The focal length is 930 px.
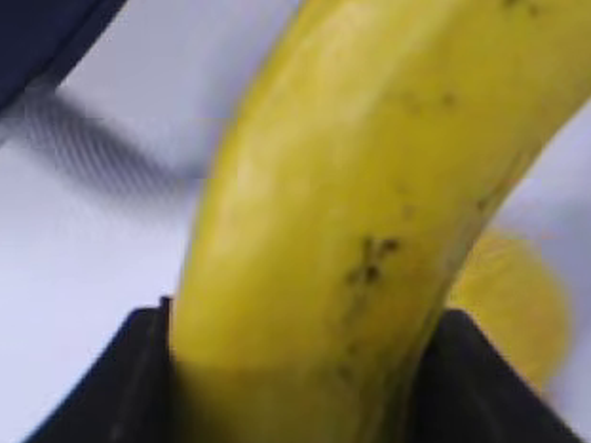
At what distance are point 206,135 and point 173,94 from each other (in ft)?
0.059

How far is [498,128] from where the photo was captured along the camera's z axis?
0.090 metres

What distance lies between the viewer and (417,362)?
104 millimetres

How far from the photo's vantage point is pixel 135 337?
0.107 meters

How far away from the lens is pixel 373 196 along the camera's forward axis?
0.090m

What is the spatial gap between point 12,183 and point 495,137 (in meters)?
0.256

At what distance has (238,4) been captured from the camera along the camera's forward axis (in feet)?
1.021

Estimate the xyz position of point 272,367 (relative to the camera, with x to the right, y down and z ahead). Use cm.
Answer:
(-0.2, 1.5, 9.6)

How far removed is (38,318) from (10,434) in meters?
0.041

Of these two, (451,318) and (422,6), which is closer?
(422,6)

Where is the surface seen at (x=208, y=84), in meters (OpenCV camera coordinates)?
(-0.030, -0.046, 0.313)

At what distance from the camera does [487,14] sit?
8.3 centimetres

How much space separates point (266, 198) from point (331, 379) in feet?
0.068

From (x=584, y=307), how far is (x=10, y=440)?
0.663ft

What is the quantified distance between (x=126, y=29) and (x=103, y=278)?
0.280 feet

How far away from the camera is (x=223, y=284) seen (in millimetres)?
96

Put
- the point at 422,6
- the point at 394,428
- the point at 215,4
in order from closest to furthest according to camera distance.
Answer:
the point at 422,6, the point at 394,428, the point at 215,4

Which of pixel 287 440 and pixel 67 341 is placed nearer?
pixel 287 440

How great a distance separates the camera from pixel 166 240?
0.321 m

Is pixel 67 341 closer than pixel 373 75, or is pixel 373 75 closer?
pixel 373 75

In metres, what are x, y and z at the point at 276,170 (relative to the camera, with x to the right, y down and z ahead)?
(-0.002, -0.005, 0.091)

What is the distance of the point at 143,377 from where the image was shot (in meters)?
0.098

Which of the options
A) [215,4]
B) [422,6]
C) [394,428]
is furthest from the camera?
[215,4]
